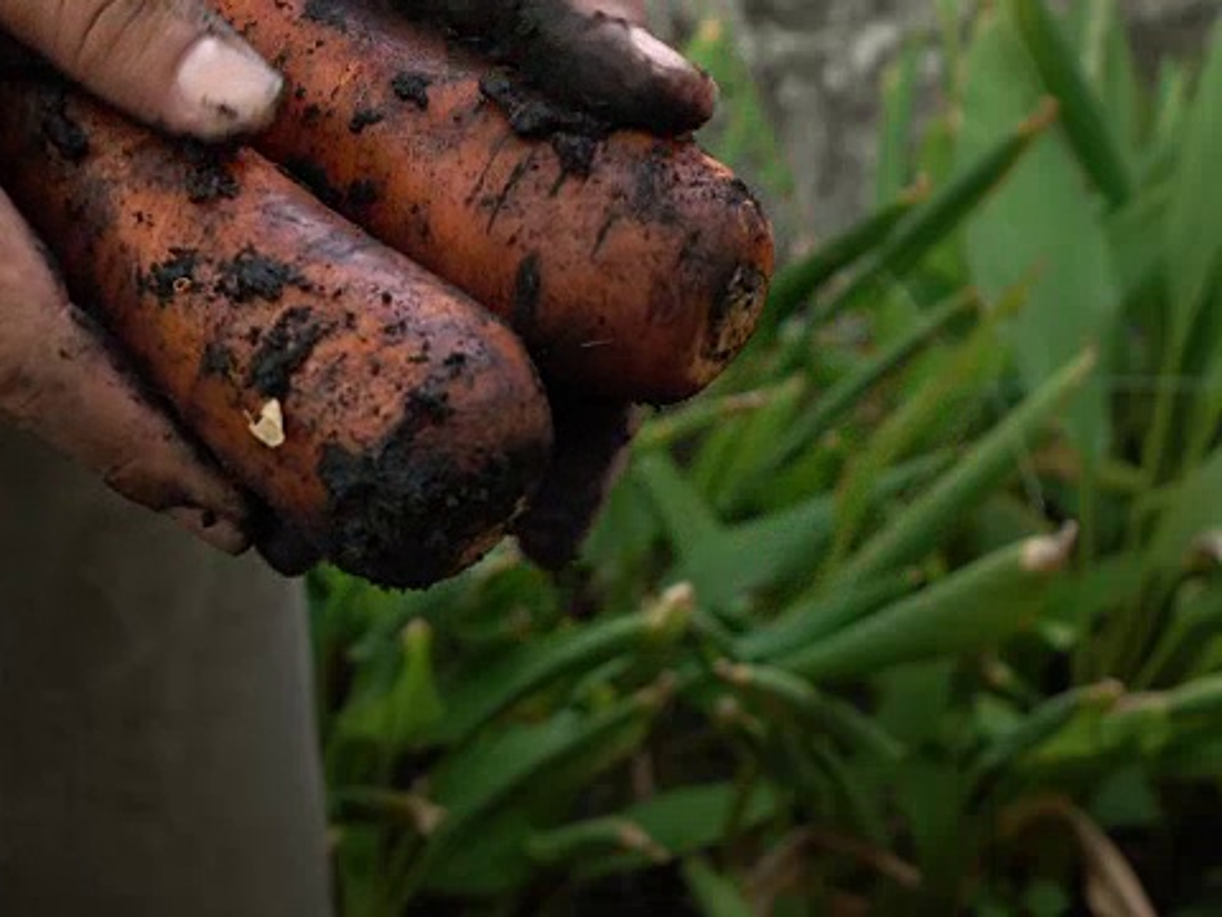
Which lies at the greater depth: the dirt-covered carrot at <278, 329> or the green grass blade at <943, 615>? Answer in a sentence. That's the green grass blade.
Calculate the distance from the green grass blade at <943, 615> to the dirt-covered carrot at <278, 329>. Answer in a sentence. It comes to 59.3 cm.
